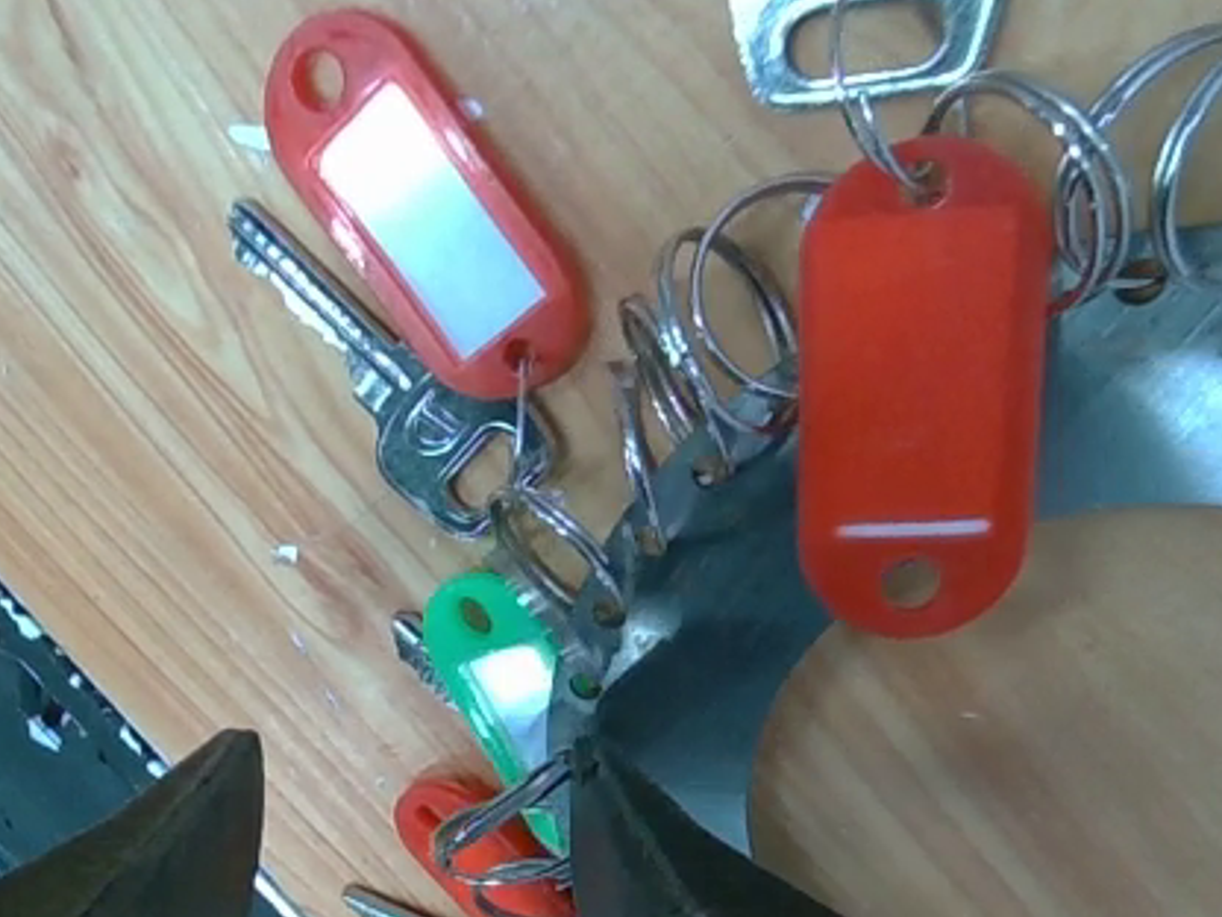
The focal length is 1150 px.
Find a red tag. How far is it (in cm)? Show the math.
Pixel: (912, 386)
Endpoints: (925, 139), (925, 636)
Size in pixels = 636 − 139 = 497 px
Real size ≈ 4.9 cm
Distance = focal length × real size / size in pixels = 1150 × 4.9 / 497 = 11.3 cm
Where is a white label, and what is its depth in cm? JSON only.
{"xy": [415, 195], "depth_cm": 13.3}
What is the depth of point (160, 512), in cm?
18.0
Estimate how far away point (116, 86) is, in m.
0.147
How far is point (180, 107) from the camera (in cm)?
14.4
